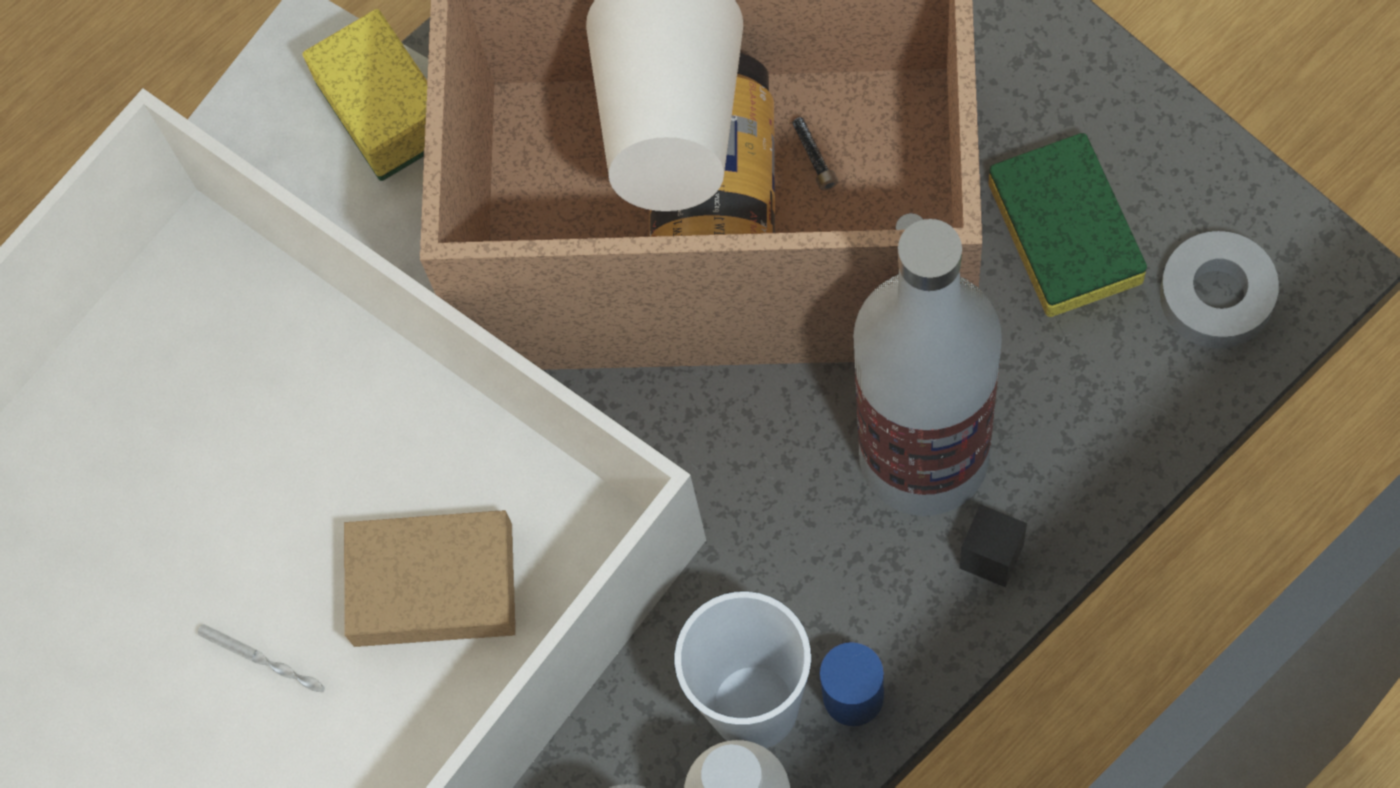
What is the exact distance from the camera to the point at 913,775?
2.305 meters

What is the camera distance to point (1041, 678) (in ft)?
7.634

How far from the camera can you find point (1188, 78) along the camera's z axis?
2.526 m

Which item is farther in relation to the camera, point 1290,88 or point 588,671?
point 1290,88

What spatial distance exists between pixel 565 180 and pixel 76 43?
124.7 centimetres

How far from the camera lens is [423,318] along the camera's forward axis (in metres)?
1.437

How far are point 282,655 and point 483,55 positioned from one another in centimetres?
38.1

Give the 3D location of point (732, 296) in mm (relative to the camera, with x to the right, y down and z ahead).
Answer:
(18, -54, 1403)

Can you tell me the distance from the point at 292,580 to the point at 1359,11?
4.851ft

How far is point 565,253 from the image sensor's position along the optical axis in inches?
53.14

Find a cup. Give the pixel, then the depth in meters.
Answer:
[665, 95], 1.375 meters

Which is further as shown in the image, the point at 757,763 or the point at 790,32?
the point at 790,32

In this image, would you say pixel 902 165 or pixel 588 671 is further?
pixel 902 165

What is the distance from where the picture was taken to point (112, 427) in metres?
1.515

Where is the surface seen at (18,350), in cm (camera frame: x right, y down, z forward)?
(-40.5, -2.6, 149.9)

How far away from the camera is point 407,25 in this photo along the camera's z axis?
2613 millimetres

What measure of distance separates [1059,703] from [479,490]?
97.9 cm

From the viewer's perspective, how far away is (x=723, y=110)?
1.395m
